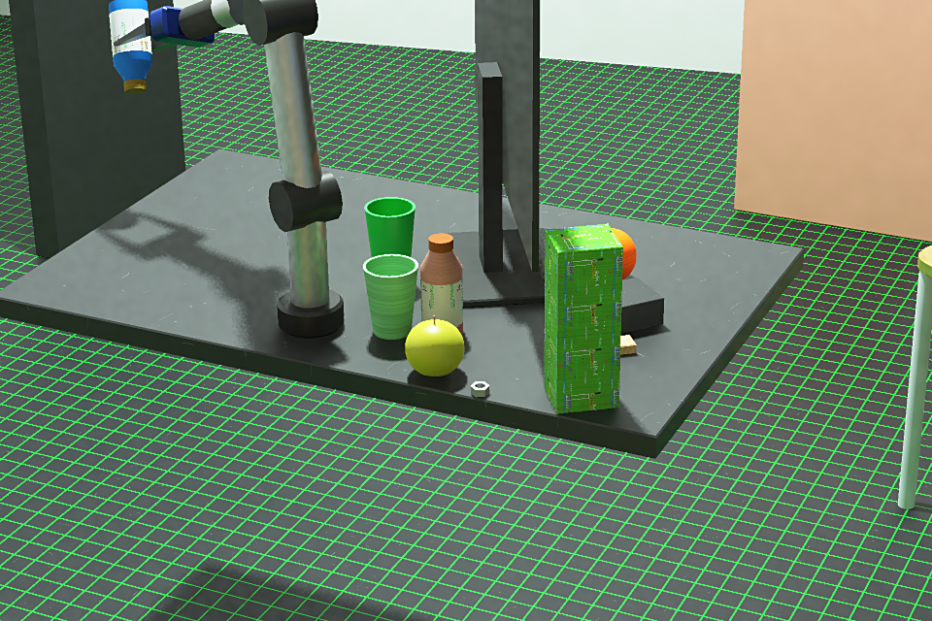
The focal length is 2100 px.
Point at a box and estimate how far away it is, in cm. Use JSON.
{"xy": [582, 317], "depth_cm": 237.0}
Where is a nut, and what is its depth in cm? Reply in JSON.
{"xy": [480, 389], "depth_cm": 245.3}
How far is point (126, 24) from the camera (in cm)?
288.7
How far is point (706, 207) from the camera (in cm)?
465.7
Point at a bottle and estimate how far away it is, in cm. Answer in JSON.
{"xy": [133, 51], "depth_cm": 288.3}
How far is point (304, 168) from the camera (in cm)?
252.7
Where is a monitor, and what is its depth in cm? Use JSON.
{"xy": [506, 159], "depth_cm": 265.3}
